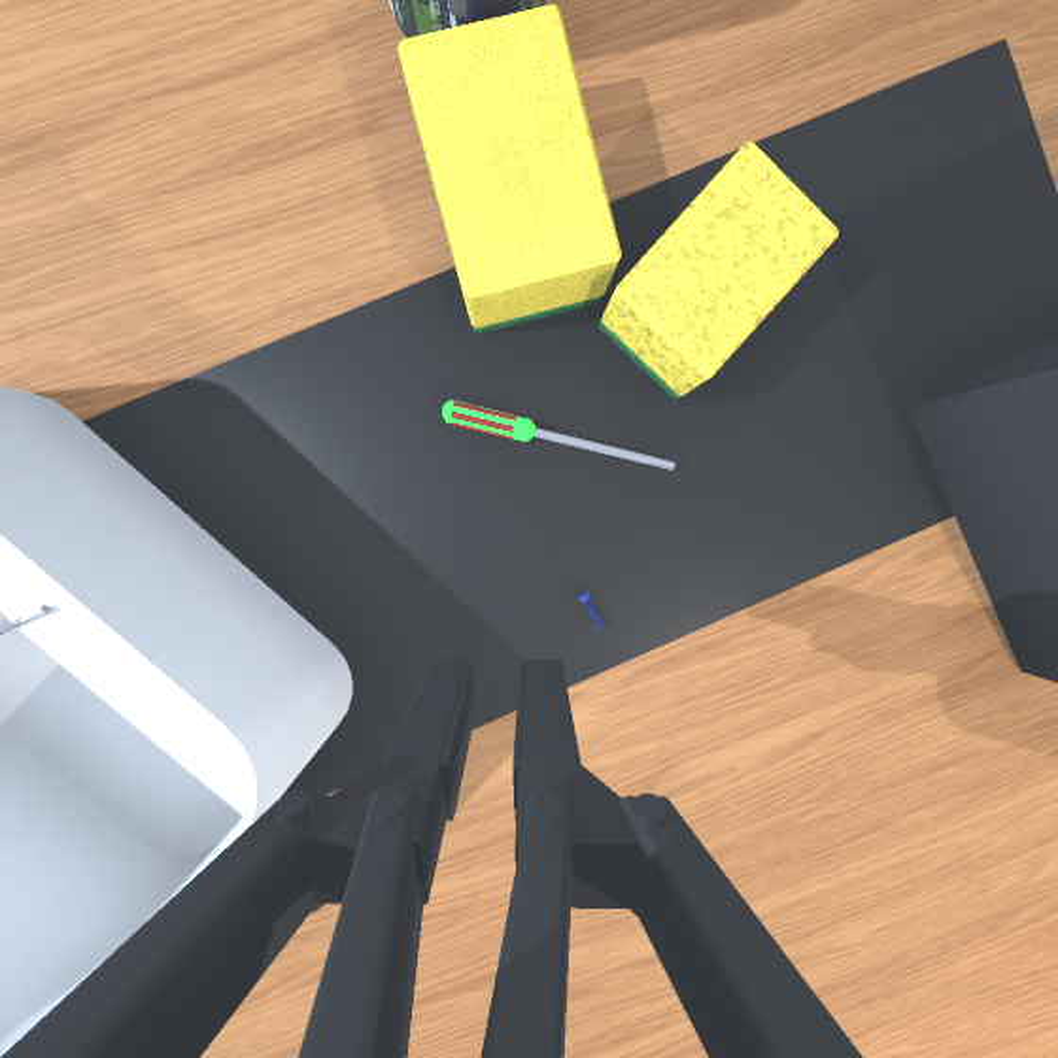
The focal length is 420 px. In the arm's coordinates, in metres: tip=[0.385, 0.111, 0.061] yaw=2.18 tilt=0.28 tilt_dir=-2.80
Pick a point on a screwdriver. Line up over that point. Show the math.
Screwdriver: at (526, 431)
Where the gripper would land: (504, 594)
Error right in the image ≈ 0.011 m
Error up in the image ≈ 0.081 m
Image right, in the arm's axes = (cos(yaw), sin(yaw)) = (cos(2.18), sin(2.18)) = (-0.572, 0.820)
Image up, in the arm's axes = (-sin(yaw), cos(yaw)) = (-0.820, -0.572)
Move = error right × image right + error up × image up = 0.011 × (-0.572, 0.820) + 0.081 × (-0.820, -0.572) = (-0.073, -0.037) m
New position = tip + move = (0.385, 0.111) + (-0.073, -0.037) = (0.312, 0.074) m
Length of the move = √((-0.073)² + (-0.037)²) = 0.082 m
Lined up to begin with (within 0.02 m)? 0.082 ≥ 0.02, so no
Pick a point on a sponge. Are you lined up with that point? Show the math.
Sponge: at (716, 273)
Where the gripper would land: (504, 594)
Error right in the image ≈ 0.091 m
Error up in the image ≈ 0.143 m
Image right, in the arm's axes = (cos(yaw), sin(yaw)) = (cos(2.18), sin(2.18)) = (-0.572, 0.820)
Image up, in the arm's axes = (-sin(yaw), cos(yaw)) = (-0.820, -0.572)
Move = error right × image right + error up × image up = 0.091 × (-0.572, 0.820) + 0.143 × (-0.820, -0.572) = (-0.169, -0.007) m
New position = tip + move = (0.385, 0.111) + (-0.169, -0.007) = (0.216, 0.104) m
Length of the move = √((-0.169)² + (-0.007)²) = 0.169 m
Lined up (within 0.02 m)? 0.169 ≥ 0.02, so no
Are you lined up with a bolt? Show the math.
Bolt: at (590, 607)
Where the gripper would land: (504, 594)
Error right in the image ≈ 0.043 m
Error up in the image ≈ -0.006 m
Image right, in the arm's axes = (cos(yaw), sin(yaw)) = (cos(2.18), sin(2.18)) = (-0.572, 0.820)
Image up, in the arm's axes = (-sin(yaw), cos(yaw)) = (-0.820, -0.572)
Move = error right × image right + error up × image up = 0.043 × (-0.572, 0.820) + (-0.006) × (-0.820, -0.572) = (-0.020, 0.039) m
New position = tip + move = (0.385, 0.111) + (-0.020, 0.039) = (0.365, 0.150) m
Length of the move = √((-0.020)² + 0.039²) = 0.044 m
Lined up (within 0.02 m)? 0.044 ≥ 0.02, so no
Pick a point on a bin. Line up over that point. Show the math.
Bin: at (104, 728)
Where the gripper would land: (504, 594)
Error right in the image ≈ -0.197 m
Error up in the image ≈ -0.062 m
Image right, in the arm's axes = (cos(yaw), sin(yaw)) = (cos(2.18), sin(2.18)) = (-0.572, 0.820)
Image up, in the arm's axes = (-sin(yaw), cos(yaw)) = (-0.820, -0.572)
Move = error right × image right + error up × image up = -0.197 × (-0.572, 0.820) + (-0.062) × (-0.820, -0.572) = (0.164, -0.126) m
New position = tip + move = (0.385, 0.111) + (0.164, -0.126) = (0.549, -0.015) m
Length of the move = √(0.164² + (-0.126)²) = 0.207 m
Lined up to begin with (within 0.02 m)? 0.207 ≥ 0.02, so no
